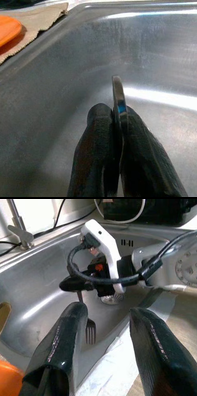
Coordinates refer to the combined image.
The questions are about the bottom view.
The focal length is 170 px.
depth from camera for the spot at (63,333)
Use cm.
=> 6.6 centimetres, roughly.
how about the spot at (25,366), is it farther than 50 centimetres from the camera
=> Nope
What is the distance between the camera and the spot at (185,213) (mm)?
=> Looks like 473 millimetres.
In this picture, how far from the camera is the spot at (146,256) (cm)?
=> Maybe 25.2 centimetres.
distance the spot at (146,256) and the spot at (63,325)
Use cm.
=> Estimated: 21.4 centimetres.
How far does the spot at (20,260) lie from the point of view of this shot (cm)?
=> Close to 45.3 centimetres.
